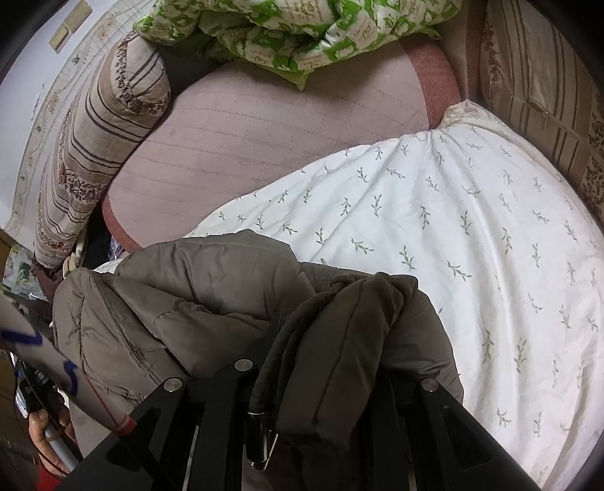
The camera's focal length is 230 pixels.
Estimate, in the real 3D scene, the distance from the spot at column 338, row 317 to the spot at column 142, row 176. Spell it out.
Forty-four centimetres
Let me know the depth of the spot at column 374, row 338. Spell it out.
Eight centimetres
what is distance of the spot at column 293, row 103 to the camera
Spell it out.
Twenty-eight centimetres
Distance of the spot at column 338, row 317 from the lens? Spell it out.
Nine centimetres
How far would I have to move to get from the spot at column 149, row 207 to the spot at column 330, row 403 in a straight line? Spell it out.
Forty-five centimetres
